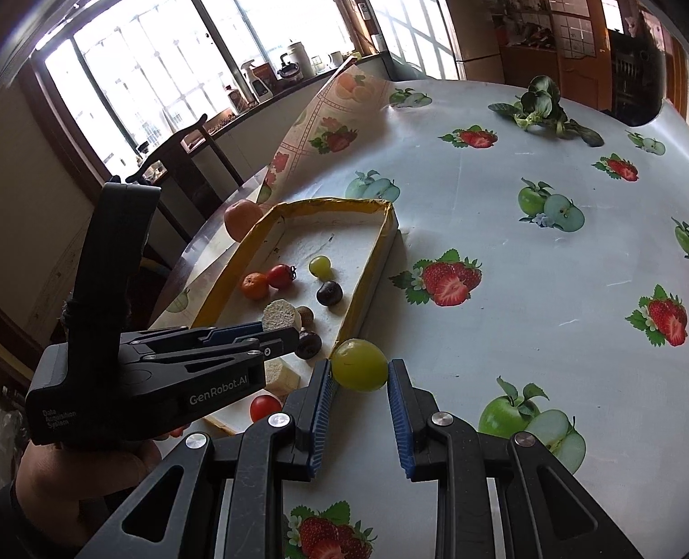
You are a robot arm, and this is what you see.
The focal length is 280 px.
### Please report the distance between the lens and the spot at x=341, y=410. Give it in inches. Digits only.
8.6

### For the spot at x=219, y=108 and the spot at x=312, y=230, how much farther from the camera is the first? Give it in inches. Digits only.
30.8

### The spot at x=496, y=137: more than 30 in from the lens or not? (Y/N)
N

### How far into the scene is the spot at x=297, y=78, counting from the camera? Give it in inches. Digits only.
47.9

